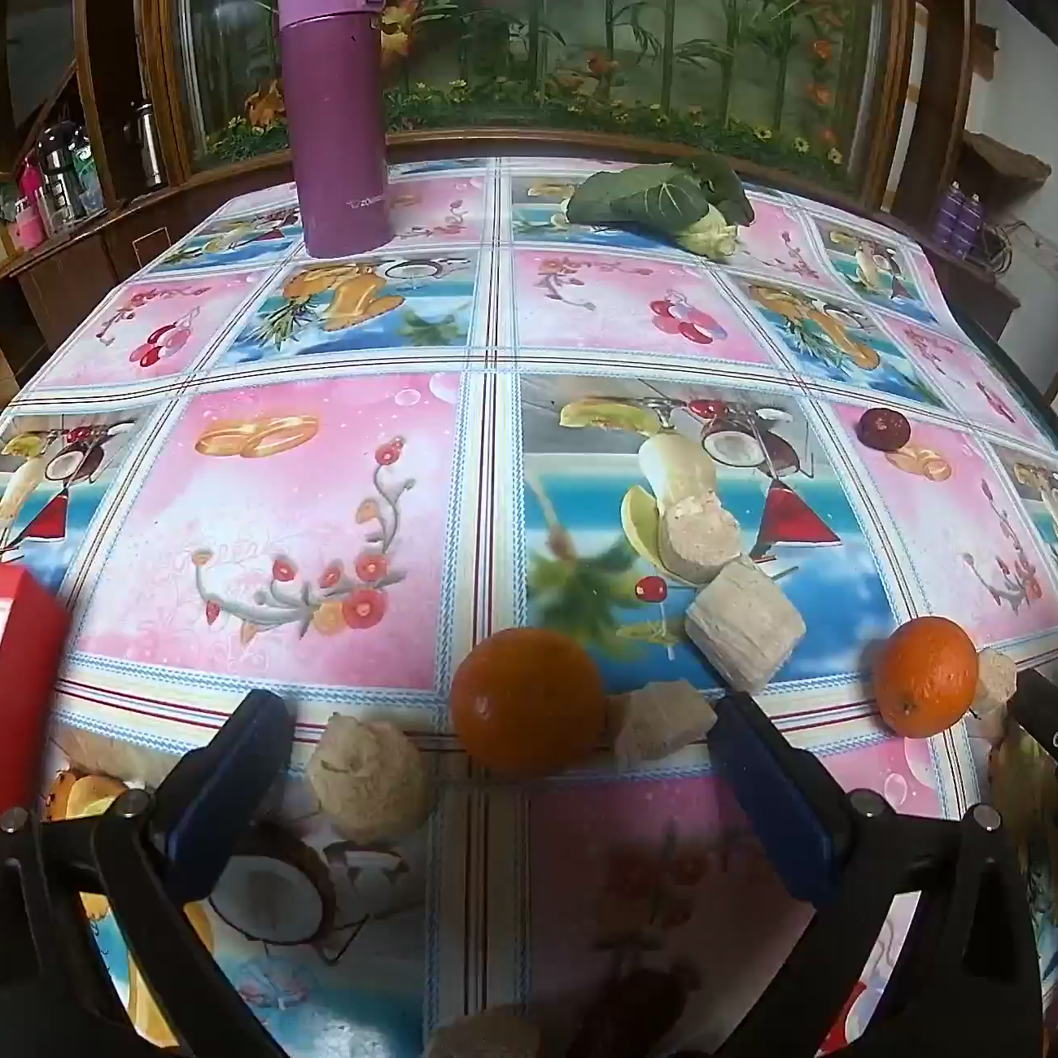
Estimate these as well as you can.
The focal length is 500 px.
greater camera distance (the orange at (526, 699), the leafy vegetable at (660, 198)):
the leafy vegetable
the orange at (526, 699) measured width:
3cm
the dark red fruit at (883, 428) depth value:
16cm
